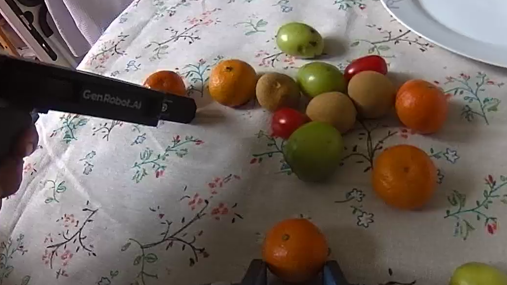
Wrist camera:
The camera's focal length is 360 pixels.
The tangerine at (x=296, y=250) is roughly 2.6cm across.
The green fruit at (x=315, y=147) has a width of 3.0cm.
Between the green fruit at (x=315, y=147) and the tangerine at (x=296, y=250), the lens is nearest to the tangerine.
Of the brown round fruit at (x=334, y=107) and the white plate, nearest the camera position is the brown round fruit.
